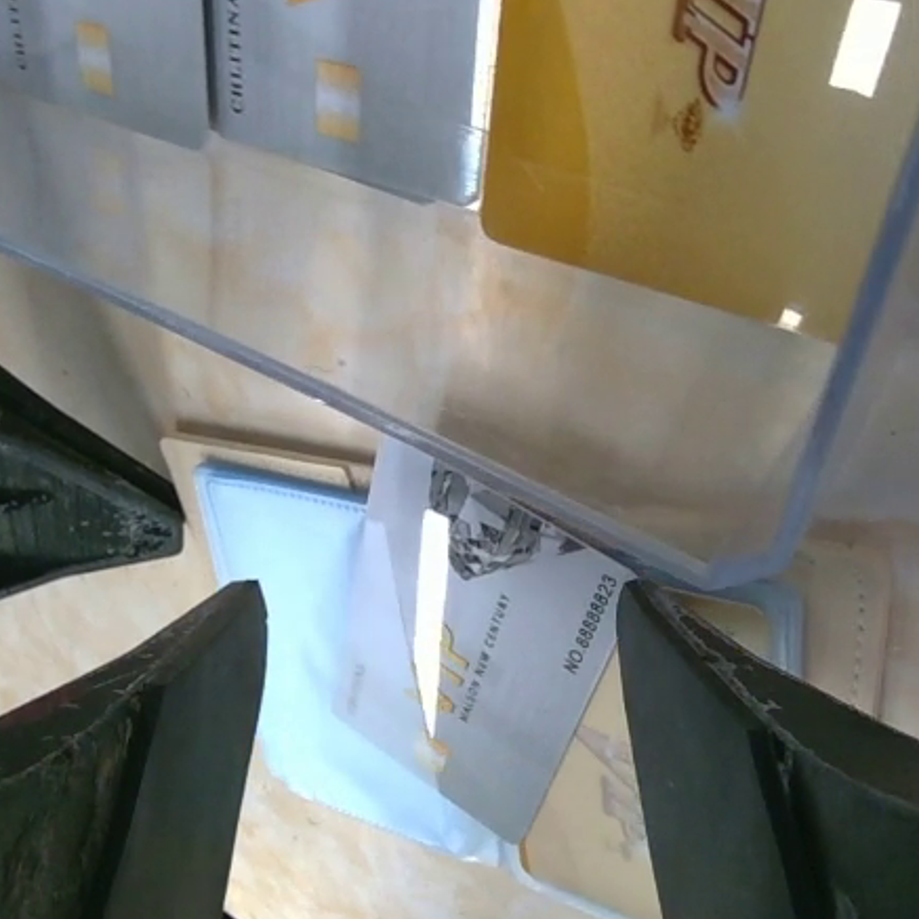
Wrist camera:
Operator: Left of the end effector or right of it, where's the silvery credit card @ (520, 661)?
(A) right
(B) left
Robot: A
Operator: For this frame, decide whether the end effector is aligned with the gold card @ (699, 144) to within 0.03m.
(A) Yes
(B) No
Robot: B
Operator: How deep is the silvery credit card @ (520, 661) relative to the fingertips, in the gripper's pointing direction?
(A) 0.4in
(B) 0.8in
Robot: A
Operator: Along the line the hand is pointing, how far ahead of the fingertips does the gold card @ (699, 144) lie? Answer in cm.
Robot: 1.7cm
